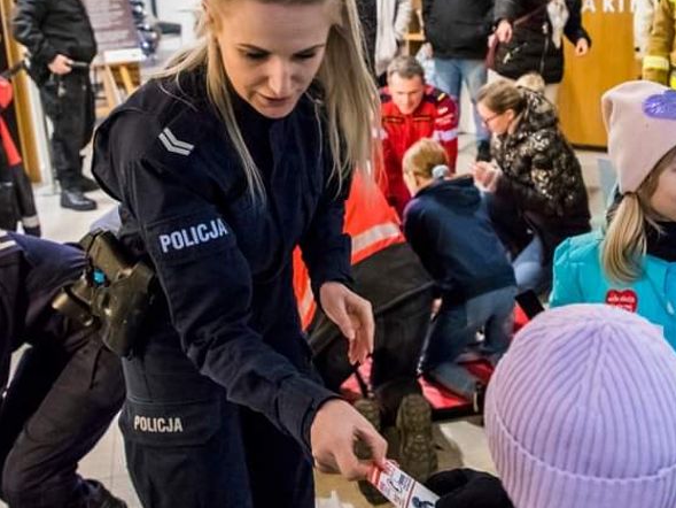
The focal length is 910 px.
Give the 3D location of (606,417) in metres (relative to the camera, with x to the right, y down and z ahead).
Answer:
(0.23, 0.14, 0.78)

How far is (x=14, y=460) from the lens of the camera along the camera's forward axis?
2151 mm

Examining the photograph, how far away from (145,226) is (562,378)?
75 cm

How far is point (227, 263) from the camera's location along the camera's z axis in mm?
1346

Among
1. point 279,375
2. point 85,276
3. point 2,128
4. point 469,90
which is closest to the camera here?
point 279,375

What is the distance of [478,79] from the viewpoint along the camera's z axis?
609 centimetres

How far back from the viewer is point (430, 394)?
3.21 metres

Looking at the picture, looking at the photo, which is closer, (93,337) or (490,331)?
(93,337)

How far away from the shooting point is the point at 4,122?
4.64m

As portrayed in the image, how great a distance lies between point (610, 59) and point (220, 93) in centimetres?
557

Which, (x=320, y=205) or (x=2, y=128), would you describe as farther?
(x=2, y=128)

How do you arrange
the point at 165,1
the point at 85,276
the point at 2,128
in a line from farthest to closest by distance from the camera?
the point at 165,1 → the point at 2,128 → the point at 85,276

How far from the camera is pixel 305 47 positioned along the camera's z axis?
133 cm

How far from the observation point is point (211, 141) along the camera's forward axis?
135cm

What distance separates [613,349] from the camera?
0.79 meters

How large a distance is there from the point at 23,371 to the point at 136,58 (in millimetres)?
5442

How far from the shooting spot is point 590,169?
6.15 m

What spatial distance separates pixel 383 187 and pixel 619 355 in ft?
9.59

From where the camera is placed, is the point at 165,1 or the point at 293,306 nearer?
the point at 293,306

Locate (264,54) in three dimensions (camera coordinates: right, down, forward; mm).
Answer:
(-105, -287, 1313)

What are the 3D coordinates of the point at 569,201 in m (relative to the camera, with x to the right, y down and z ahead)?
(0.89, -0.20, 3.43)

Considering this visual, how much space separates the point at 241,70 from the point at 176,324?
39 cm

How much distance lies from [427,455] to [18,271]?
1.31 meters
